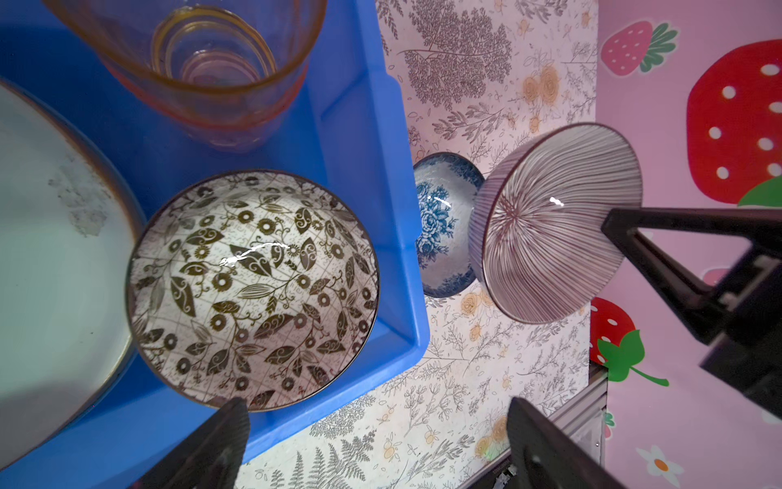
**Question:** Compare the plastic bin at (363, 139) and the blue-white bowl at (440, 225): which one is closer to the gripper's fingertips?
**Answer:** plastic bin

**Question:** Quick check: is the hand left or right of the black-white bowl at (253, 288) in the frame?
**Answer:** right

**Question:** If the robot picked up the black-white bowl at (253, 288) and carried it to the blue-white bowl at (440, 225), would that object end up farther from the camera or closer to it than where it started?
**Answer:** farther

